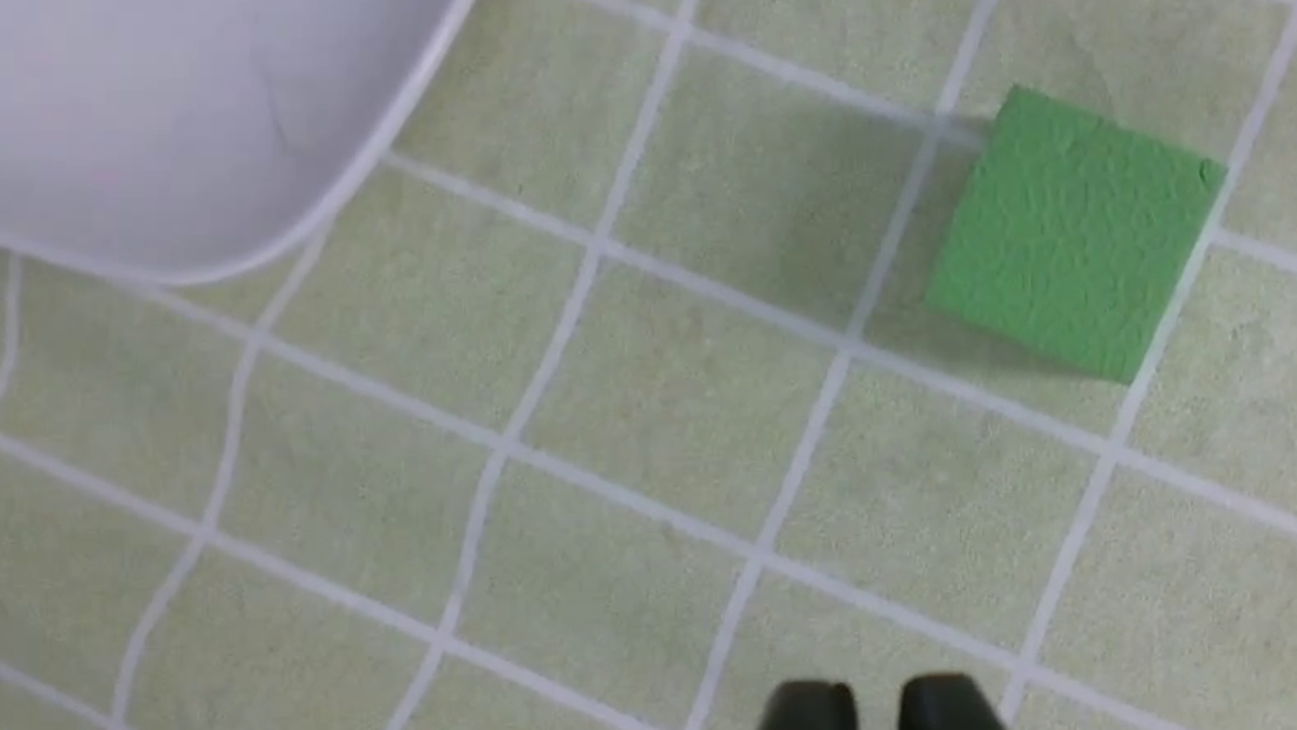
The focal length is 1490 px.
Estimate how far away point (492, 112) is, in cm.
26.9
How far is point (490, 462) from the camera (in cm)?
26.9
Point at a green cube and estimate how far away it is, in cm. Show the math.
Location: (1085, 204)
Endpoints: (1026, 344), (1118, 129)
Size in pixels = sqrt((1118 - 1026)**2 + (344 - 129)**2) = 234 px
Actual size ~ 3.4 cm
Depth = focal length * actual size / size in pixels = 1490 * 3.4 / 234 = 21.6 cm
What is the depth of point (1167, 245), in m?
0.217
